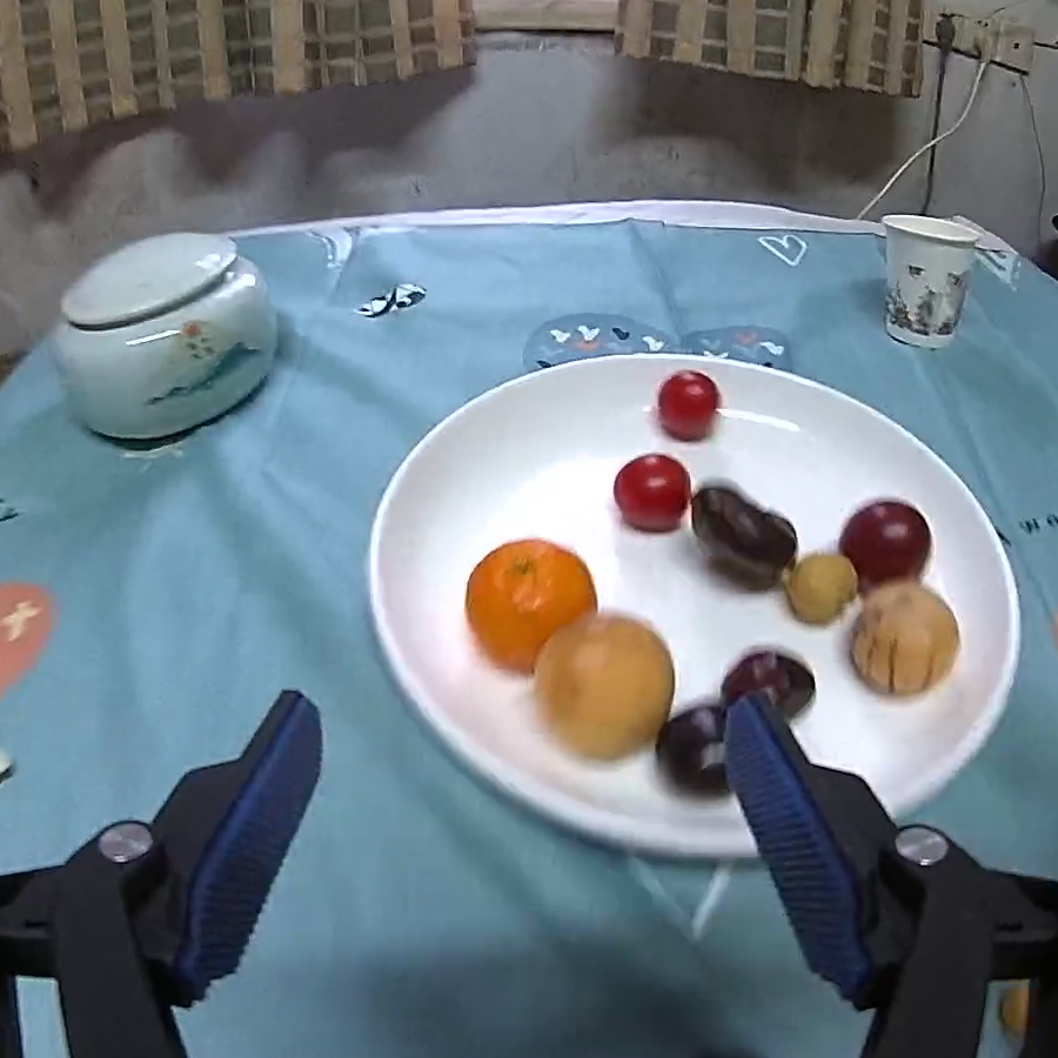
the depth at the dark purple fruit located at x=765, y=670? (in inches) 8.7 inches
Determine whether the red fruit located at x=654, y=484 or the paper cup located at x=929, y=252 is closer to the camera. The red fruit
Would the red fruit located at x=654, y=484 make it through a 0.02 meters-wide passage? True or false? False
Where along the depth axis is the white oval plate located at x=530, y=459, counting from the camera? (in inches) 13.0 inches
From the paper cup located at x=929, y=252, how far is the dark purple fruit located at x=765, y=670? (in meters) 0.340 meters
